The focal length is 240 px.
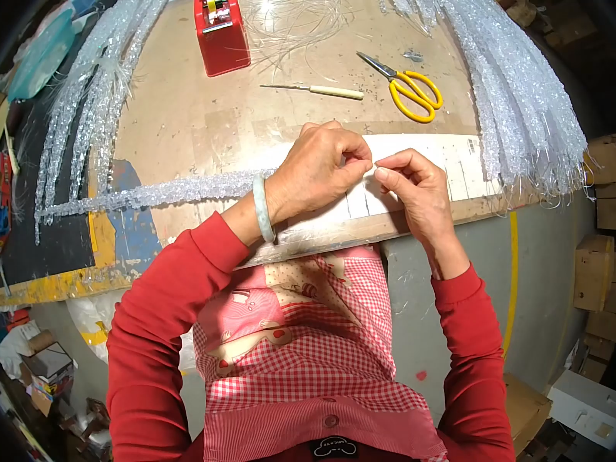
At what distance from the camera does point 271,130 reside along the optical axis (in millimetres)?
302

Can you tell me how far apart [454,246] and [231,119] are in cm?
33.5

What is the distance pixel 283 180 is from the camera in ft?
0.719

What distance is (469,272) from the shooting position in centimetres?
24.6

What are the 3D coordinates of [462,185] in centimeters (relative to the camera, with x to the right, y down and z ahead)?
(25.4, -7.7, 32.7)

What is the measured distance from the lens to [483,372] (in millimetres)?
201

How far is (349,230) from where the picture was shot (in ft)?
1.020

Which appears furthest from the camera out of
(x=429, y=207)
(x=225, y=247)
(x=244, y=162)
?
(x=244, y=162)

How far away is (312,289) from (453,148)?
0.371 m

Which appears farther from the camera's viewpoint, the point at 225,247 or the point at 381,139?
the point at 381,139

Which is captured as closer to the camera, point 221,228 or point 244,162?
point 221,228

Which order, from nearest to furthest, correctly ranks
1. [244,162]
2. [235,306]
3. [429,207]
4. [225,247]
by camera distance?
[225,247] → [429,207] → [244,162] → [235,306]

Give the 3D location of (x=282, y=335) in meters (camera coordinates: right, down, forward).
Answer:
(-0.041, 0.162, 0.342)

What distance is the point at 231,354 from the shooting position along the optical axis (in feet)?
1.085

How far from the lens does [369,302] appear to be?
0.469 metres

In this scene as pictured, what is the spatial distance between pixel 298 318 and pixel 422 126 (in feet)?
1.262

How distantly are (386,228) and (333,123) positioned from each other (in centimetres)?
15.9

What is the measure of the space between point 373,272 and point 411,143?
12.43 inches

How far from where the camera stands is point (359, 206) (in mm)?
312

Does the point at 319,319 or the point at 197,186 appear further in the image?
the point at 319,319

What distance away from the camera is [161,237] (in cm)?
28.5

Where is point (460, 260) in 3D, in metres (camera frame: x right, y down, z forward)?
(0.184, 0.035, 0.243)

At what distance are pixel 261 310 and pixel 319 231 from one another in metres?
0.173
